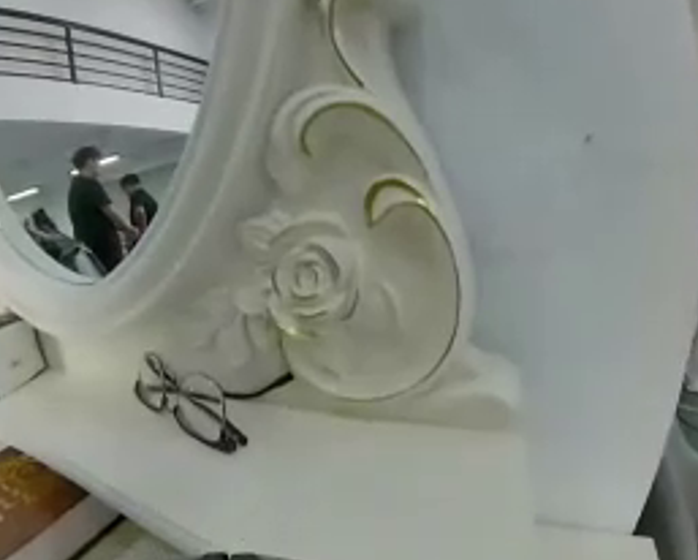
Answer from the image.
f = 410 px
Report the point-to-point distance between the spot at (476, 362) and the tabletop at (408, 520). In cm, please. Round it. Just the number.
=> 11
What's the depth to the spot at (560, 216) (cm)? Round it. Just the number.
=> 24
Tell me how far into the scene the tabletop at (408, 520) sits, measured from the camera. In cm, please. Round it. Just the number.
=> 17
